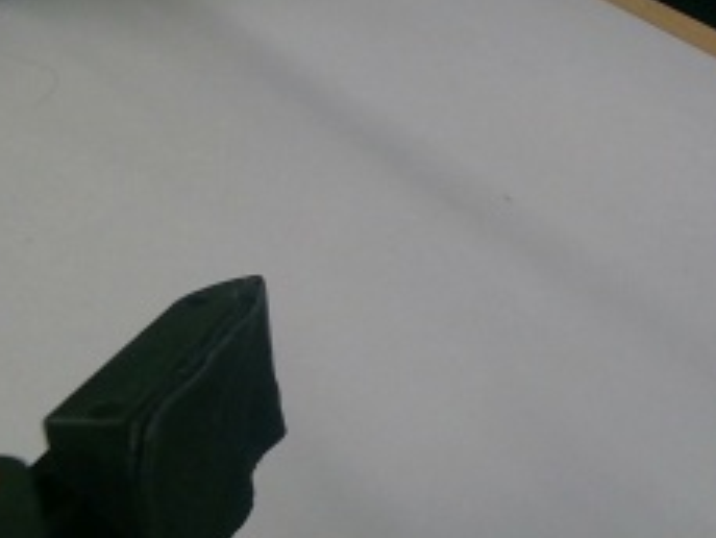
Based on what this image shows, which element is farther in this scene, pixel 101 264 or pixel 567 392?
pixel 101 264

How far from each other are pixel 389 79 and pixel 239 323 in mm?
275

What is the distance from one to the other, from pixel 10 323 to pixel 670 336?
213 mm

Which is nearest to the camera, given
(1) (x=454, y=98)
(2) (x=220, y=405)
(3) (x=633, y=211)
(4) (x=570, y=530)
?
(2) (x=220, y=405)

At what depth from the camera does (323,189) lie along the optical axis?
0.275 metres

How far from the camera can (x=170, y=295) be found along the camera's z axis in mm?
230

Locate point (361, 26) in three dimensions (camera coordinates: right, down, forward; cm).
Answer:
(0.3, -13.4, 37.9)

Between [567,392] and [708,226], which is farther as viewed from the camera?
[708,226]

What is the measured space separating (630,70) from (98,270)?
303 millimetres

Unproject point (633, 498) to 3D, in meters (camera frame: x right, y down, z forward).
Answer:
(0.079, 0.067, 0.186)

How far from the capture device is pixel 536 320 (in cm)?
23.3

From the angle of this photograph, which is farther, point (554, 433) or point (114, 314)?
point (114, 314)

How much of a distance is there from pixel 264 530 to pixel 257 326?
0.336 feet

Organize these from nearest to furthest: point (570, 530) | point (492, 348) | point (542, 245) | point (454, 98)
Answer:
point (570, 530), point (492, 348), point (542, 245), point (454, 98)

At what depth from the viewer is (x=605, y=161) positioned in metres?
0.308

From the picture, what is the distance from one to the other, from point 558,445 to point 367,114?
18.1 centimetres

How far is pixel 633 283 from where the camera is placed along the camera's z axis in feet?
0.819

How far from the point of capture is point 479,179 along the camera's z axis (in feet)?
0.949

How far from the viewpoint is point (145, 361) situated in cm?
7.8

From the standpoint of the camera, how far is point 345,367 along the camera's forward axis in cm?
21.4

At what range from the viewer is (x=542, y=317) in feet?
0.768

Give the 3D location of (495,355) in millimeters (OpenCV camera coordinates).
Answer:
(46, 28, 221)

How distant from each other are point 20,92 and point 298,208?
0.130 meters
